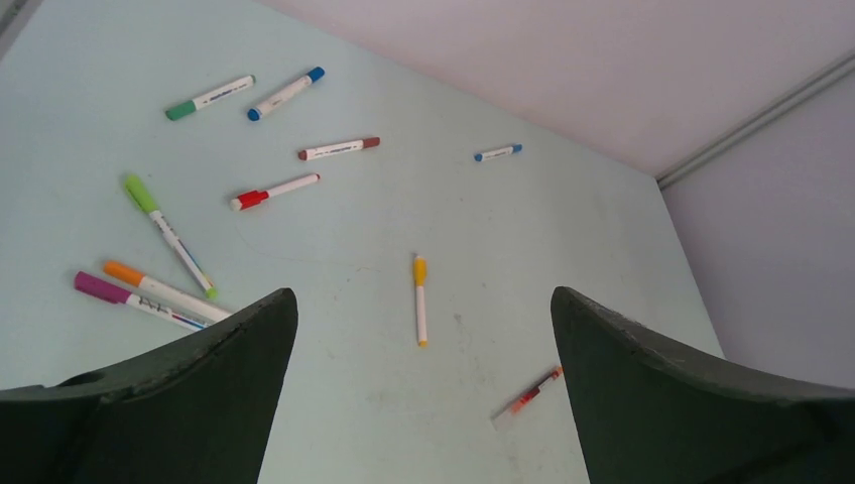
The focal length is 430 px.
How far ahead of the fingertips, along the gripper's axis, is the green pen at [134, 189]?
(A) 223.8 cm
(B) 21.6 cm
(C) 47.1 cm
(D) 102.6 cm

B

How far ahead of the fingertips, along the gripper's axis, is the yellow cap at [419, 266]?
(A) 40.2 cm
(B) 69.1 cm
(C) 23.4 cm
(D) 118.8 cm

C

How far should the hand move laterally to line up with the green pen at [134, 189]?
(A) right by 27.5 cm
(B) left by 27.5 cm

B

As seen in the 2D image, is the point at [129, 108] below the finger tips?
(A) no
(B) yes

A

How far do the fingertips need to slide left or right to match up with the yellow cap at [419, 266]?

left by 0.9 cm

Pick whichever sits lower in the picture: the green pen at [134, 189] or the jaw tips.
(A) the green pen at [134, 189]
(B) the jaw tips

B

